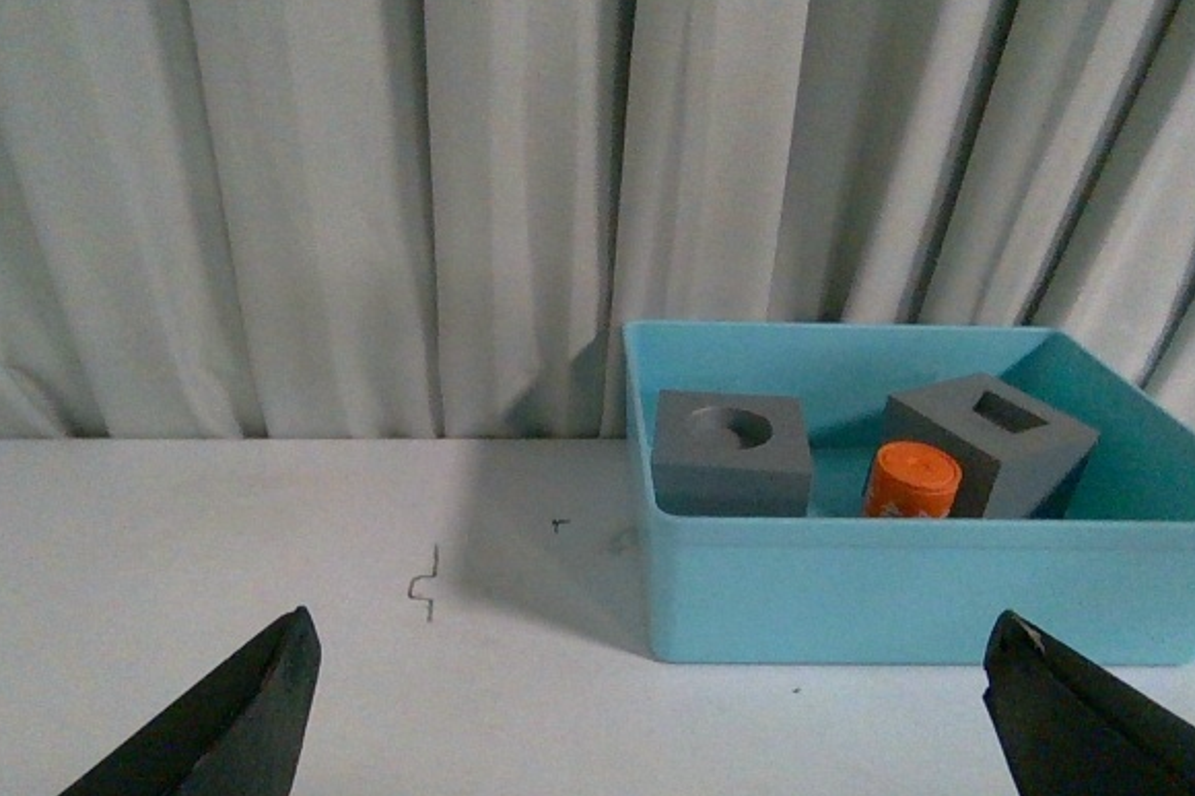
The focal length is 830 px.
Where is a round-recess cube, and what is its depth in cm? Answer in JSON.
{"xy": [730, 458], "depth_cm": 44.8}
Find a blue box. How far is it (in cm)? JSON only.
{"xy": [891, 590], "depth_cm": 40.6}
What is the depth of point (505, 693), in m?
0.426
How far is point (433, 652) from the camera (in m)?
0.449
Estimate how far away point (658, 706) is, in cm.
42.0
